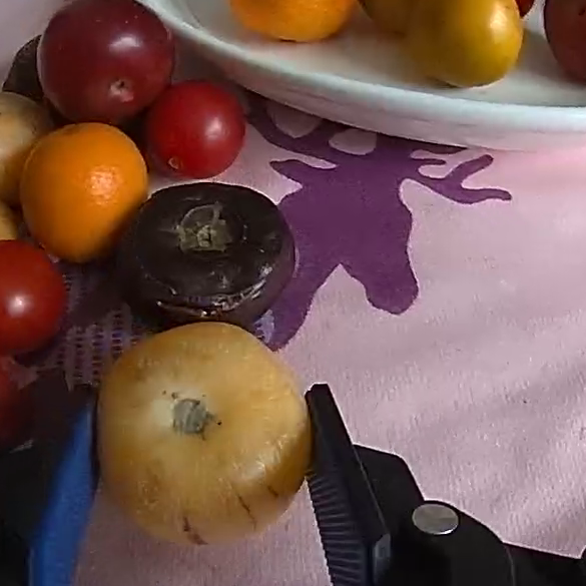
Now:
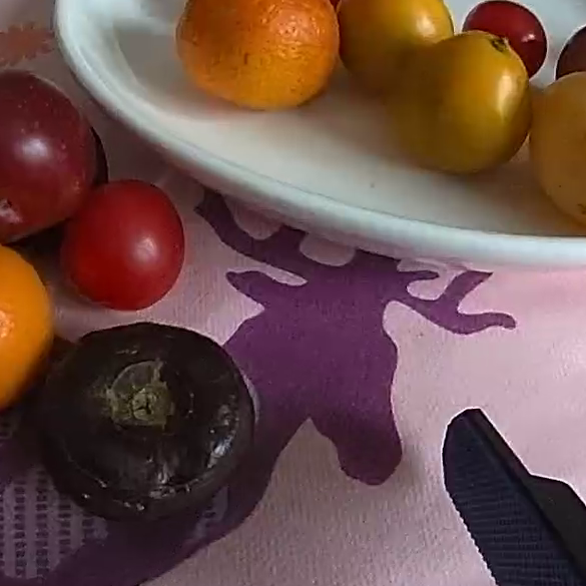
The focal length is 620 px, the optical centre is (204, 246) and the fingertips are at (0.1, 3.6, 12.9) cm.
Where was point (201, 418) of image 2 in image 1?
[253, 244]
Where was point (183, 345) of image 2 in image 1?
[239, 195]
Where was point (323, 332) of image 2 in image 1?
[350, 202]
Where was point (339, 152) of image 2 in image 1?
[359, 70]
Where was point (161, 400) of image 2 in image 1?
[221, 233]
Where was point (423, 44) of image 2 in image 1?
out of view
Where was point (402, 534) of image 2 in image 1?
[421, 352]
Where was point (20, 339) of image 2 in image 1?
[121, 194]
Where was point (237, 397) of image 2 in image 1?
[282, 231]
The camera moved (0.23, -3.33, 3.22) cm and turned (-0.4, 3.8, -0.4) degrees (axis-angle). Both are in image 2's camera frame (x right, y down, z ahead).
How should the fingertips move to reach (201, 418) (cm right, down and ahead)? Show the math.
Same point in image 1: (253, 244)
Lens distortion: small
With the camera's turn undone = (253, 244) rotated by (0.4, -3.8, 0.4) degrees = (212, 240)
Parallax in y = 240 - 418 = -178 px
Pixels from centre = 240 - 246 = -6 px
Depth = (focal length * move down - pixels from centre * move ahead) / parallax = (620 * (-3.33) - (-6) * 3.22) / (-178) = (-2064.6 - (-19.32)) / (-178) = -2045.28 / (-178) = 11.5 cm
Right of the camera = (x - centre x) * depth / focal length = (201 - 204) * 11.5 / 620 = -0.1 cm
Down from the camera = (y - centre y) * depth / focal length = (418 - 246) * 11.5 / 620 = 3.2 cm
Offset = (right, down, depth) - fingertips = (-0.1, 3.2, 11.5) - (0.1, 3.6, 12.9) = (-0.2, -0.4, -1.4) cm
Would the fingertips close on that exact spot? yes
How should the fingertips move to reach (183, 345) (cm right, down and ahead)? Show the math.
Same point in image 1: (239, 195)
Lens distortion: small
With the camera's turn undone = (239, 195) rotated by (0.4, -3.8, 0.4) degrees = (198, 191)
Parallax in y = 191 - 345 = -154 px
Pixels from centre = 191 - 246 = -55 px
Depth = (focal length * move down - pixels from centre * move ahead) / parallax = (620 * (-3.33) - (-55) * 3.22) / (-154) = (-2064.6 - (-177.1)) / (-154) = -1887.5 / (-154) = 12.3 cm
Right of the camera = (x - centre x) * depth / focal length = (183 - 204) * 12.3 / 620 = -0.4 cm
Down from the camera = (y - centre y) * depth / focal length = (345 - 246) * 12.3 / 620 = 2.0 cm
Offset = (right, down, depth) - fingertips = (-0.4, 2.0, 12.3) - (0.1, 3.6, 12.9) = (-0.5, -1.6, -0.6) cm
Would the fingertips close on that exact spot? no
